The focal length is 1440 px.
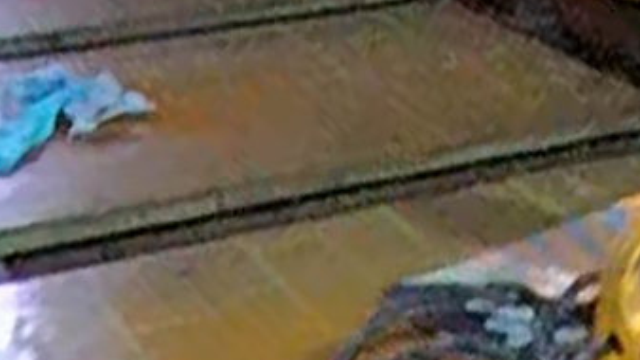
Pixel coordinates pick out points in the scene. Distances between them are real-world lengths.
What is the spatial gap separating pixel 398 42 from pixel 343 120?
127 mm

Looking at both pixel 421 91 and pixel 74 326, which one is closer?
pixel 74 326

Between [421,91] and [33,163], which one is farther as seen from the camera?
[421,91]

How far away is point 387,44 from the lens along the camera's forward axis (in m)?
1.608

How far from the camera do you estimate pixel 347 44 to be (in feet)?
5.200

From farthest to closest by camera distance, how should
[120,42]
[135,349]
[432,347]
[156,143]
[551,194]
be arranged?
[120,42] → [156,143] → [551,194] → [135,349] → [432,347]

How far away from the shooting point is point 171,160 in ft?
4.578

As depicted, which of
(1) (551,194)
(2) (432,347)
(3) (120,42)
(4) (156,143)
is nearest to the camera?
(2) (432,347)

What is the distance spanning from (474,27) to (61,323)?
2.860 feet

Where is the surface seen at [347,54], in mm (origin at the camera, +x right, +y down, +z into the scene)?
(30, -138, 1578)

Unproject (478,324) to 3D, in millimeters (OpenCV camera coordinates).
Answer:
(93, 85, 847)

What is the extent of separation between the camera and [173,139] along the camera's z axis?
4.599 ft

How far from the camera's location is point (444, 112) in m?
1.600

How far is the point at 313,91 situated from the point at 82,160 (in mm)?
338

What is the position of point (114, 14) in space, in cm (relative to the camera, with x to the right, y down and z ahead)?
(-21.5, -17.4, 154.1)

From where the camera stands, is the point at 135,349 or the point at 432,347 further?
the point at 135,349

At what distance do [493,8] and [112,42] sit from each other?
20.05 inches

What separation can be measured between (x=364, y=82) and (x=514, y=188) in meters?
0.441

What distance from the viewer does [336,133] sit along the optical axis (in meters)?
1.543

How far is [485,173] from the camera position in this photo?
45.93 inches

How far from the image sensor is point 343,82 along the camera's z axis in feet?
5.133

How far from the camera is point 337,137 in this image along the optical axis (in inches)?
60.71

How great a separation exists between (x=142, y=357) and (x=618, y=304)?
29.1cm
